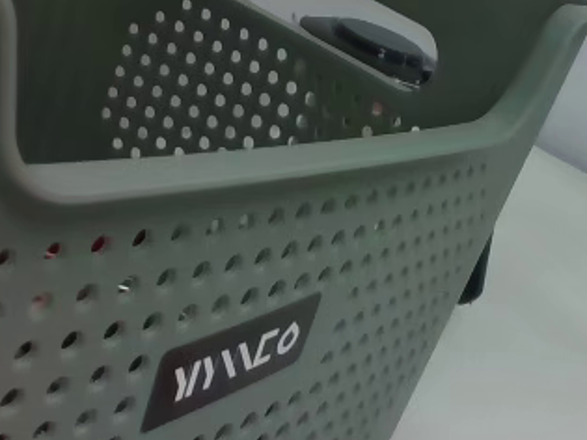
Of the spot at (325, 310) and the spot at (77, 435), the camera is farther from the spot at (325, 310).
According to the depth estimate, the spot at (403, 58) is 53.2 cm from the camera.
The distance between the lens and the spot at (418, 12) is 42.4 cm.
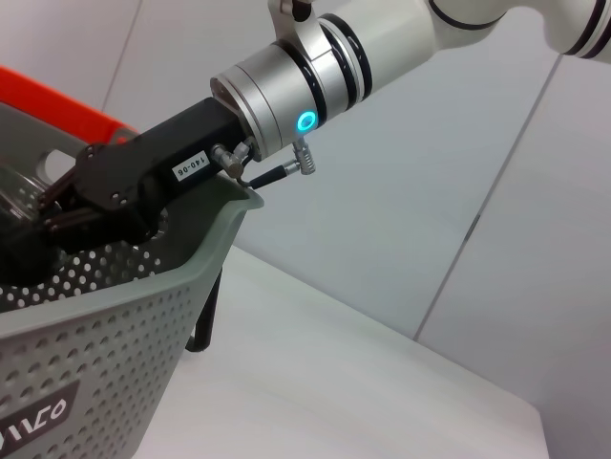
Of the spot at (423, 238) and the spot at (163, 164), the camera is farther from the spot at (423, 238).
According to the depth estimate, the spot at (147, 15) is 96.8 cm from the camera.
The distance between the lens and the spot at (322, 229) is 91.8 cm.
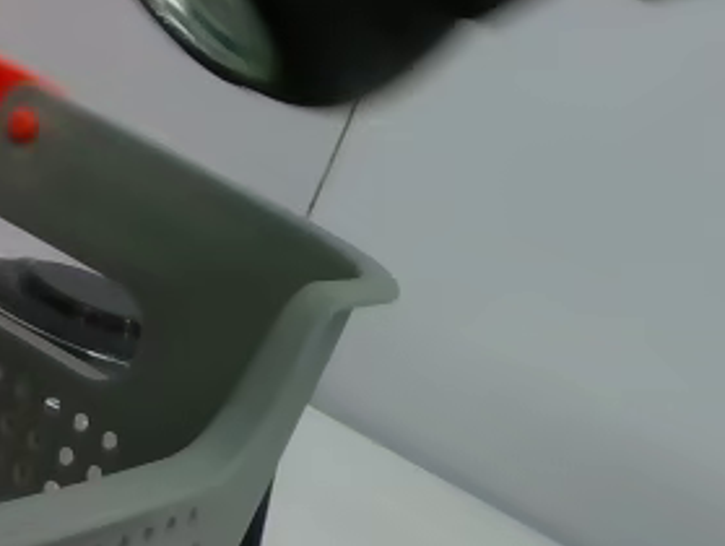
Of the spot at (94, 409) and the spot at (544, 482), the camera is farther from the spot at (544, 482).
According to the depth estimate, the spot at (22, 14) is 104.5 cm from the camera.
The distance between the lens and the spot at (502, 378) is 92.9 cm.
